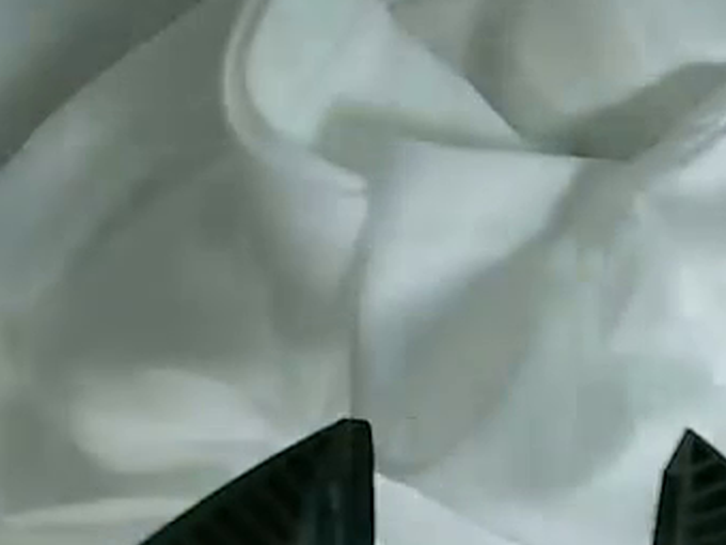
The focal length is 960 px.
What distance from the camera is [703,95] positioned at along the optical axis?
0.17 metres

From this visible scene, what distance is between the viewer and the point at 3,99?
173 mm

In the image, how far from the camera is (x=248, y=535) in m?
0.11

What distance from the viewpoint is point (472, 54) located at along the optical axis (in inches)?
6.67

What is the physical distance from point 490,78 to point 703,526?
0.305 ft

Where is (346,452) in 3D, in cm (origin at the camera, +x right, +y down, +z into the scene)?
(-0.2, 2.4, 12.5)

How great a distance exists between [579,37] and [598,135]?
0.056 ft

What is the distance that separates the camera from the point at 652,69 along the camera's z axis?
168 millimetres

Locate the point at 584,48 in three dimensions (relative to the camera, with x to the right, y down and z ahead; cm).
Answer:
(3.9, -3.9, 16.8)

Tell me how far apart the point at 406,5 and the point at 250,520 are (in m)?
0.09

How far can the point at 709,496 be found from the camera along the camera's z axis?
10.9cm

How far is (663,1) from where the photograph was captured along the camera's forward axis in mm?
166

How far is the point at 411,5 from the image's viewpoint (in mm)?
165
